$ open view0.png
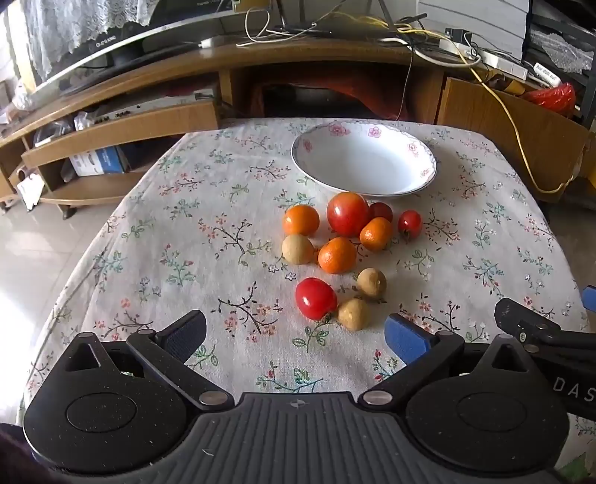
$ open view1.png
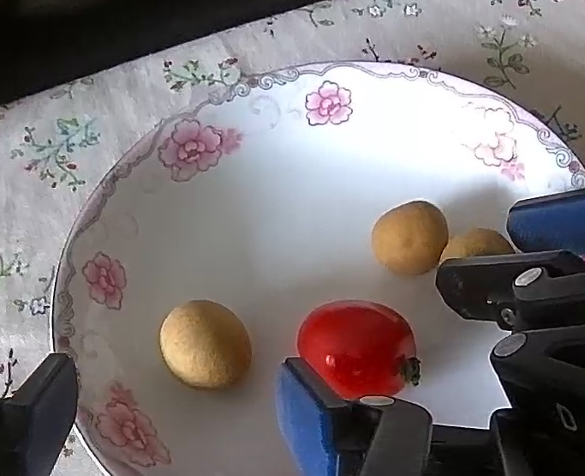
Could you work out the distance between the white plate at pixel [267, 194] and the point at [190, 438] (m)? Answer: 0.098
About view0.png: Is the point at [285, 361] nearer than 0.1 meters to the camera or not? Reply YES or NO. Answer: NO
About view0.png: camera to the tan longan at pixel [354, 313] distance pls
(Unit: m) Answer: 0.199
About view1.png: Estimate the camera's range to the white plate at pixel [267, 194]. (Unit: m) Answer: 0.243
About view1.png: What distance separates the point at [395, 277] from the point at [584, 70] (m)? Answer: 0.148
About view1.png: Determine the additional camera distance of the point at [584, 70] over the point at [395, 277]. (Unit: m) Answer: 0.055
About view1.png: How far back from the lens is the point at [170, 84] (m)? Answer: 0.309
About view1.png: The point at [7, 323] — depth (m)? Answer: 0.231
